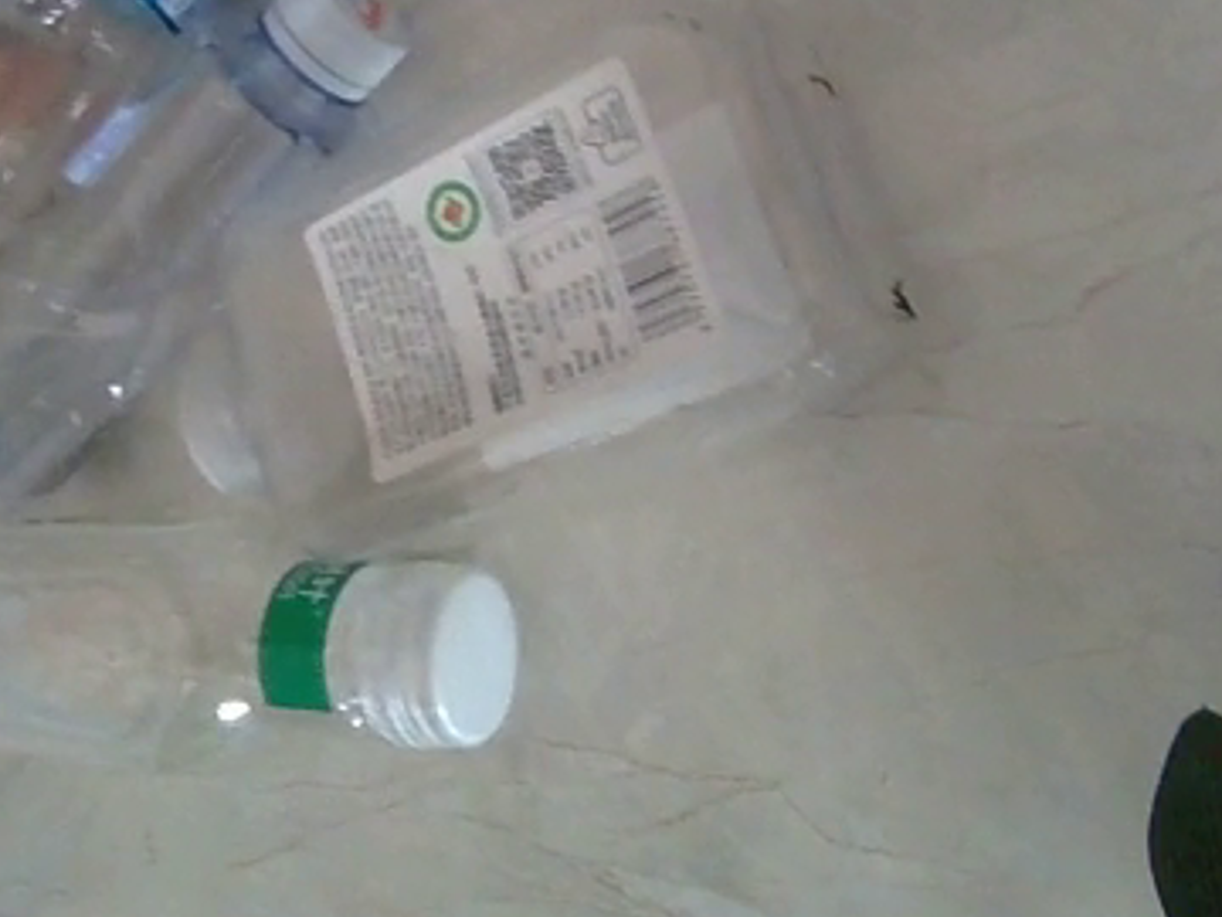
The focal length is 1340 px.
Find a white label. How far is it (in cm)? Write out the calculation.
Pixel: (524, 266)
Opposite edges: (449, 151), (554, 398)
Size in the image = sqrt((554 - 449)**2 + (398 - 151)**2) = 268 px
Real size ~ 5.6 cm
Distance = focal length * real size / size in the image = 1340 * 5.6 / 268 = 28.0 cm
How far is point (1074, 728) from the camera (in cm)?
25.7
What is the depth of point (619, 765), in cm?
30.5
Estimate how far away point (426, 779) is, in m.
0.332
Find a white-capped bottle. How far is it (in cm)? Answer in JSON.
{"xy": [154, 657], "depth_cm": 30.7}
